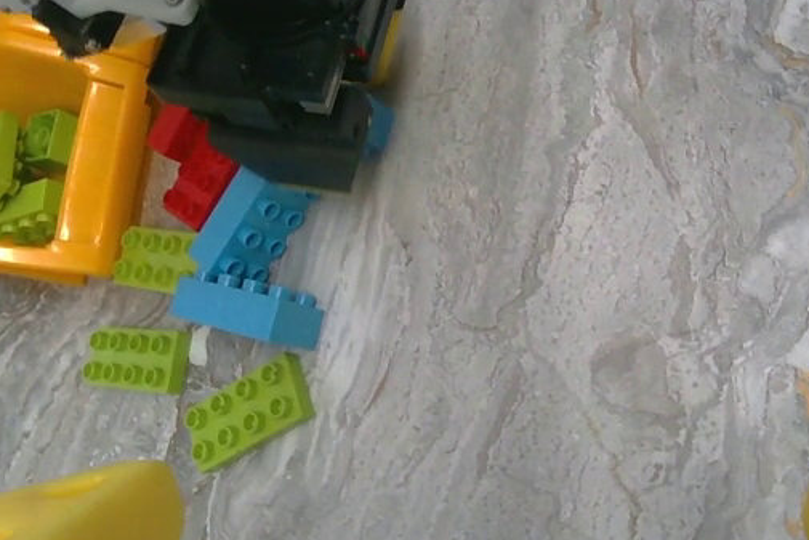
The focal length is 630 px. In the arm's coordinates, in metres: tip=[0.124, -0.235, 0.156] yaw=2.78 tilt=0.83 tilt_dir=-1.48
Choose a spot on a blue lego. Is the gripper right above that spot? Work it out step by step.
Blue lego: pixel (244, 308)
Where the gripper would land: (669, 467)
Error right in the picture ~ -0.167 m
Error up in the picture ~ 0.064 m
Picture right, in the arm's axes = (cos(yaw), sin(yaw)) = (cos(2.78), sin(2.78)) = (-0.935, 0.354)
Picture up, in the arm's axes = (-sin(yaw), cos(yaw)) = (-0.354, -0.935)
Move = error right * picture right + error up * picture up = -0.167 * (-0.935, 0.354) + 0.064 * (-0.354, -0.935) = (0.133, -0.119) m
New position = tip + move = (0.124, -0.235) + (0.133, -0.119) = (0.257, -0.354) m
Distance to move = sqrt(0.133**2 + (-0.119)**2) = 0.178 m
Lined up (within 0.02 m)? 0.178 >= 0.02, so no
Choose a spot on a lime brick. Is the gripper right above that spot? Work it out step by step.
Lime brick: pixel (156, 260)
Where the gripper would land: (669, 467)
Error right in the picture ~ -0.243 m
Error up in the picture ~ 0.097 m
Picture right, in the arm's axes = (cos(yaw), sin(yaw)) = (cos(2.78), sin(2.78)) = (-0.935, 0.354)
Picture up, in the arm's axes = (-sin(yaw), cos(yaw)) = (-0.354, -0.935)
Move = error right * picture right + error up * picture up = -0.243 * (-0.935, 0.354) + 0.097 * (-0.354, -0.935) = (0.193, -0.177) m
New position = tip + move = (0.124, -0.235) + (0.193, -0.177) = (0.317, -0.412) m
Distance to move = sqrt(0.193**2 + (-0.177)**2) = 0.262 m
Lined up (within 0.02 m)? 0.262 >= 0.02, so no
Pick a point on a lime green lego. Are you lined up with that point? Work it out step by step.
Lime green lego: pixel (266, 404)
Where the gripper would land: (669, 467)
Error right in the picture ~ -0.168 m
Error up in the picture ~ 0.024 m
Picture right, in the arm's axes = (cos(yaw), sin(yaw)) = (cos(2.78), sin(2.78)) = (-0.935, 0.354)
Picture up, in the arm's axes = (-sin(yaw), cos(yaw)) = (-0.354, -0.935)
Move = error right * picture right + error up * picture up = -0.168 * (-0.935, 0.354) + 0.024 * (-0.354, -0.935) = (0.149, -0.082) m
New position = tip + move = (0.124, -0.235) + (0.149, -0.082) = (0.273, -0.317) m
Distance to move = sqrt(0.149**2 + (-0.082)**2) = 0.170 m
Lined up (within 0.02 m)? 0.170 >= 0.02, so no
